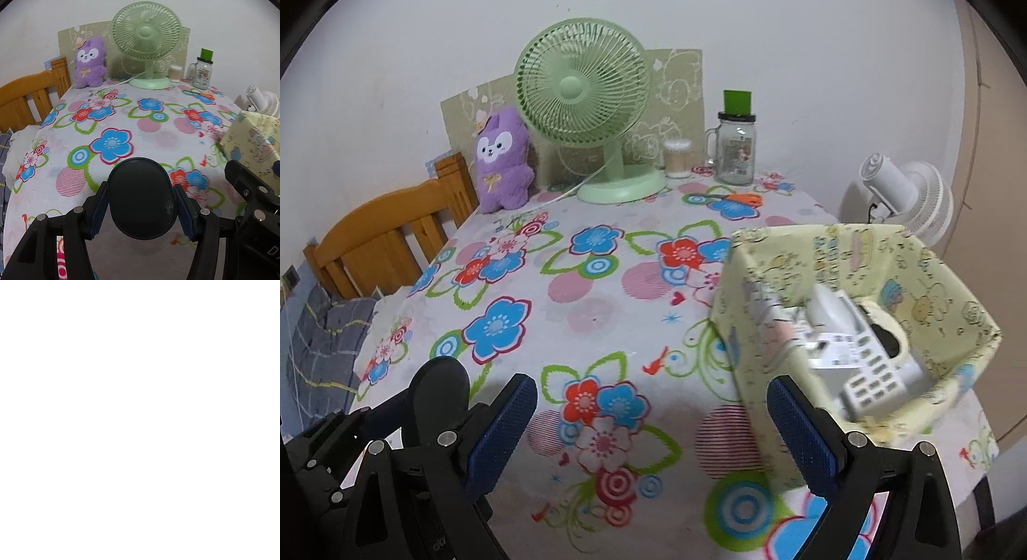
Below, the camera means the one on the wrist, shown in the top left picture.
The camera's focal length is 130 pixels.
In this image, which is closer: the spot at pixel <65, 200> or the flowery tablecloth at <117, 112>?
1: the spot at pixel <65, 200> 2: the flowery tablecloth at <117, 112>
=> 1
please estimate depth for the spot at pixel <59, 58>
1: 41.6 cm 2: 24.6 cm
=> 1
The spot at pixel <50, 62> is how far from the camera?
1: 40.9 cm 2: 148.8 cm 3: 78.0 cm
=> 1
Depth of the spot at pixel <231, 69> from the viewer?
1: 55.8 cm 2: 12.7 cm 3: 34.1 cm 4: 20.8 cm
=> 1
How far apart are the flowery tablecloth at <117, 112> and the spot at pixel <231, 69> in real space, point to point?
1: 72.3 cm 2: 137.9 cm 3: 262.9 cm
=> 1
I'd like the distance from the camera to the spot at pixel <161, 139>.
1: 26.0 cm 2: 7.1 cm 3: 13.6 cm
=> 1
